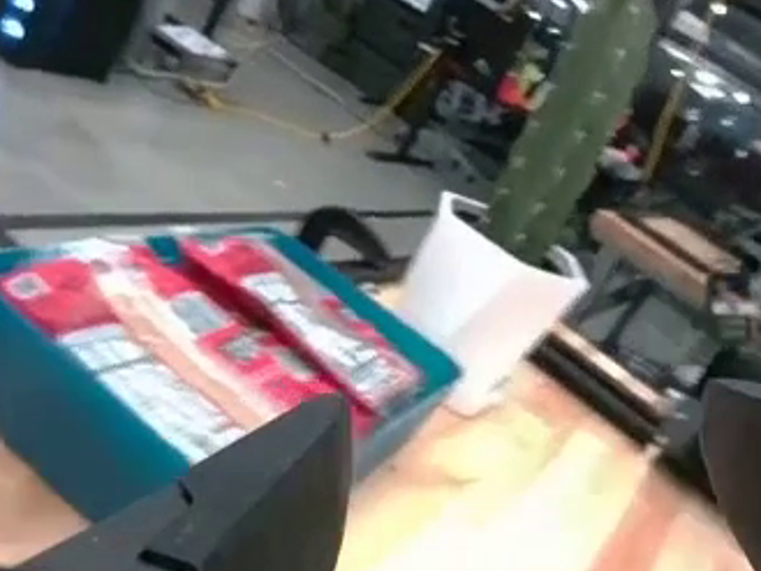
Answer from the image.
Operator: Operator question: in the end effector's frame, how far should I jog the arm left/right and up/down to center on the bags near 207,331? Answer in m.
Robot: 0.149 m to the left, then 0.108 m down
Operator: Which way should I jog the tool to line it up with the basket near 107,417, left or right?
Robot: left
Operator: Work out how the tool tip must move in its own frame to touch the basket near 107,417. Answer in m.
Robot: 0.167 m to the left, then 0.112 m down, then 0.198 m forward
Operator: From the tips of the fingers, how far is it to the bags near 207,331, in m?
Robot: 0.339 m
